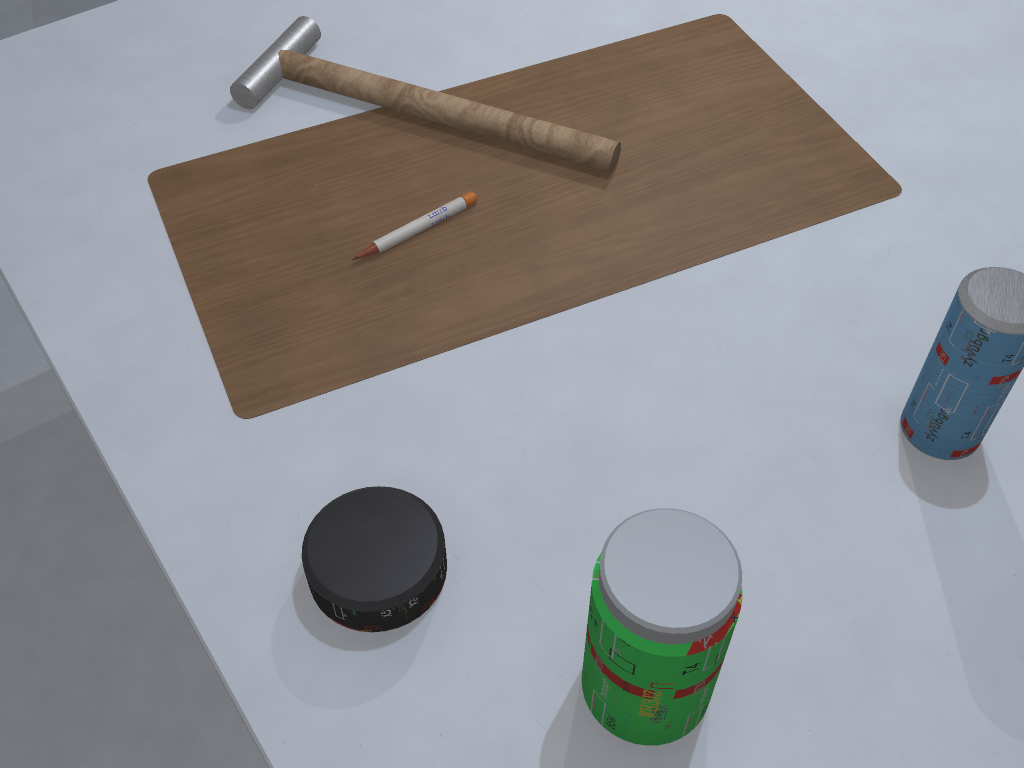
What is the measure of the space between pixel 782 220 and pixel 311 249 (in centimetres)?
37.2

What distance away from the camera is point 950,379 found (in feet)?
2.202

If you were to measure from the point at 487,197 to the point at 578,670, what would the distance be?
1.345 feet

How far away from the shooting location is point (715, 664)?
21.42 inches

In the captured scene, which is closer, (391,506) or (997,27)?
(391,506)

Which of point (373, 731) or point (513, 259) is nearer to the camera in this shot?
point (373, 731)

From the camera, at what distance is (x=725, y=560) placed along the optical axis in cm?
52.4

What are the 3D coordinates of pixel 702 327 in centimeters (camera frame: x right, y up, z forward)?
(13.9, 4.1, 80.2)

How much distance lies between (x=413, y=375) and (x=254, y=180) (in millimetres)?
251

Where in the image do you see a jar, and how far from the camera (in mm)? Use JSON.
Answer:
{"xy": [659, 624], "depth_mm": 503}

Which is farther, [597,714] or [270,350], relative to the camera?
[270,350]

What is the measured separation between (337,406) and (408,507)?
12.4cm

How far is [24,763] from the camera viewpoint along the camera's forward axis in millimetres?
1239

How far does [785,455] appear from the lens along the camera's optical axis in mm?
730

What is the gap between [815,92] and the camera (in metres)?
0.975

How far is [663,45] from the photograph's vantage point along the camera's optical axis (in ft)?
3.344

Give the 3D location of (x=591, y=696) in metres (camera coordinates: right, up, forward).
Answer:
(0.043, -0.171, 0.601)

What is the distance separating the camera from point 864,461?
0.727m

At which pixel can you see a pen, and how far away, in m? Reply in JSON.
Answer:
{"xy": [419, 225], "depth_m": 0.857}
